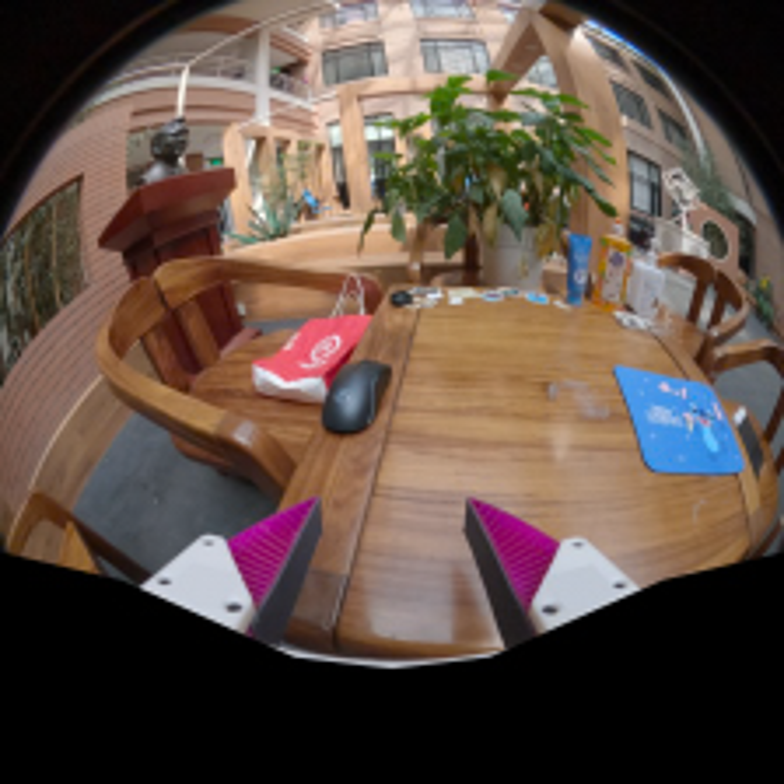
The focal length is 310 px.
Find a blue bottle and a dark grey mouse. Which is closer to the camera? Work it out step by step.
Blue bottle: at (579, 264), depth ≈ 51.6 cm
Dark grey mouse: at (355, 393), depth ≈ 34.0 cm
Compare the depths: 34.0 < 51.6
Closer: dark grey mouse
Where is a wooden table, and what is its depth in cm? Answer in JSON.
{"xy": [491, 439], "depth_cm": 30.8}
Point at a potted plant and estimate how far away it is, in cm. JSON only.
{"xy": [484, 169], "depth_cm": 74.7}
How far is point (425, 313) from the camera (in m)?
0.56
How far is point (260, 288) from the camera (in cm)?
180.3
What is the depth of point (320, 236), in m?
1.91
